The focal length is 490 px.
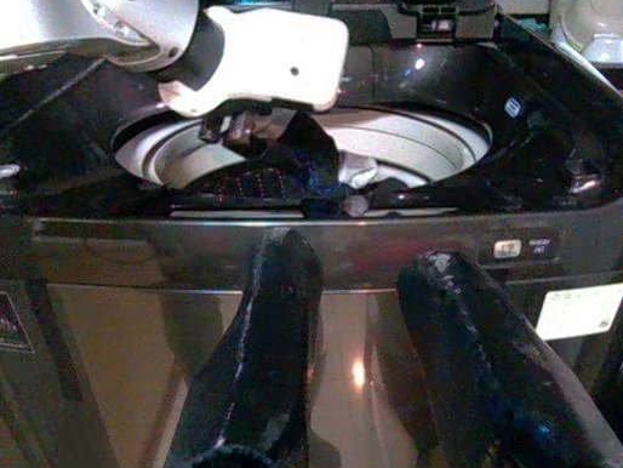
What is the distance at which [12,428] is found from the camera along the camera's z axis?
1.538 ft

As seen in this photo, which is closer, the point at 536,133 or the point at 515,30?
the point at 536,133

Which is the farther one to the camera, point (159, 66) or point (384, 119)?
point (384, 119)

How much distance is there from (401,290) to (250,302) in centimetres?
3.9

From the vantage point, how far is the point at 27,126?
446 millimetres

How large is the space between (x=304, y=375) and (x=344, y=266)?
0.27 metres

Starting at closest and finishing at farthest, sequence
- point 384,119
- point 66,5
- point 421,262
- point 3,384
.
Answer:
point 421,262 < point 66,5 < point 3,384 < point 384,119

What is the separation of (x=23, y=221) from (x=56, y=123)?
0.569ft

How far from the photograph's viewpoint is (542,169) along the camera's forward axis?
377 mm

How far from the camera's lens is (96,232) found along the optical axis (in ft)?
1.13

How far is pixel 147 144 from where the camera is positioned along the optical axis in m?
0.61

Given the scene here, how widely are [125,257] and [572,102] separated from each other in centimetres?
38.9

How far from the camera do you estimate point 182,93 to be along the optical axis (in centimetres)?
28.7

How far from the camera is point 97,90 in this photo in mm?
561

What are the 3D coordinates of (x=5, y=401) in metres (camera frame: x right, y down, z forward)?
(-0.275, 0.151, 0.448)

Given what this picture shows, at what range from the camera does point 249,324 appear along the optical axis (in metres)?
0.07

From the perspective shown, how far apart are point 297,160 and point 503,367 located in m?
0.32

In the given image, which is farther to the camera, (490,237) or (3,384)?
(3,384)

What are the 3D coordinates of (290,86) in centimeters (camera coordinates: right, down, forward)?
(-1.2, -8.1, 27.3)

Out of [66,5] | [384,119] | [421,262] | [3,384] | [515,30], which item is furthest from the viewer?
[384,119]

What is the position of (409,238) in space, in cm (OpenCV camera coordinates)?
(6.4, 0.3, 32.3)

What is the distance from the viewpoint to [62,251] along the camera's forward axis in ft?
1.16

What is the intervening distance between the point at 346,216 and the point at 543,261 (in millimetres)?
136
